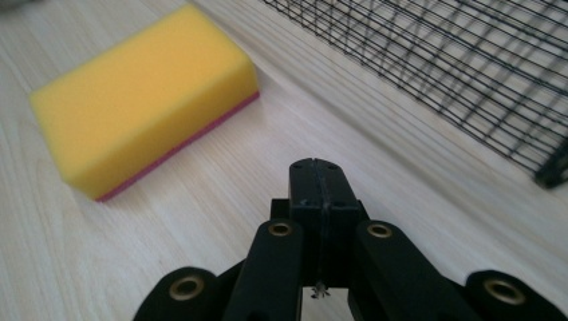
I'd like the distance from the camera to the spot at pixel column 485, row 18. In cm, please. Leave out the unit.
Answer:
18.2
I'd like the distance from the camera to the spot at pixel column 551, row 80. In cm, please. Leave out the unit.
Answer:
15.8
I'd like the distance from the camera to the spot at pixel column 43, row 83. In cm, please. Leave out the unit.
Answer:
20.8
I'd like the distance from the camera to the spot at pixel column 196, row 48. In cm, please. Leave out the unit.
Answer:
16.1
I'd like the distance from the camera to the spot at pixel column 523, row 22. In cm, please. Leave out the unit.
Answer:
17.7
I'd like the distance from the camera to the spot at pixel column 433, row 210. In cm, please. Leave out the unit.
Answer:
13.6
